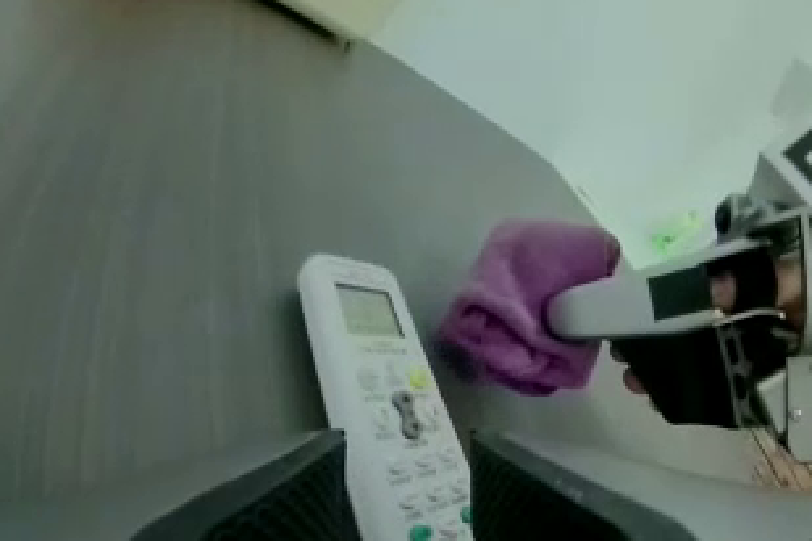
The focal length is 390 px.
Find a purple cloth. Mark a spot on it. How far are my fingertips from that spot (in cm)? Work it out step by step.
Where the fingertips would meet: pixel (429, 423), depth ≈ 11.0 cm
Purple cloth: pixel (532, 261), depth ≈ 20.1 cm
Forward = object depth − fingertip depth = 20.1 − 11.0 = 9.1 cm
Right of the fingertips ≈ 6.0 cm
Down from the fingertips ≈ -4.3 cm
Distance = √(forward² + right² + down²) = √(9.1² + 6.0² + (-4.3)²) = 11.7 cm
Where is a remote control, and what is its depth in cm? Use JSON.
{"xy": [408, 476], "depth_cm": 11.8}
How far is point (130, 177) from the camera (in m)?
0.15
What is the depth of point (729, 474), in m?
0.38
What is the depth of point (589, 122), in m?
0.92
